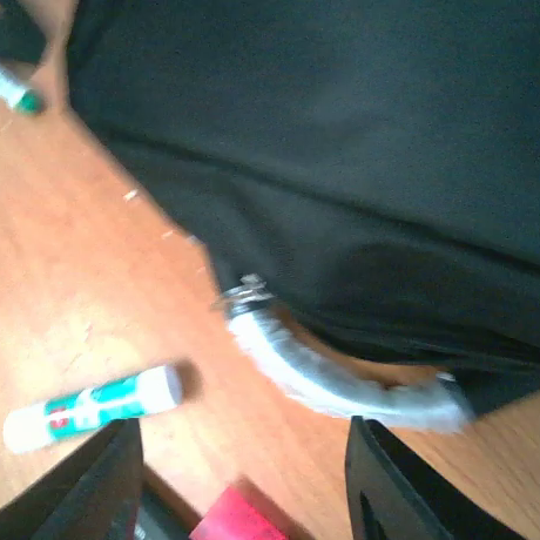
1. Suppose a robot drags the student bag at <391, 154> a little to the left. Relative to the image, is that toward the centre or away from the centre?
toward the centre
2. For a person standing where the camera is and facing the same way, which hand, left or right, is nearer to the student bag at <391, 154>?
right
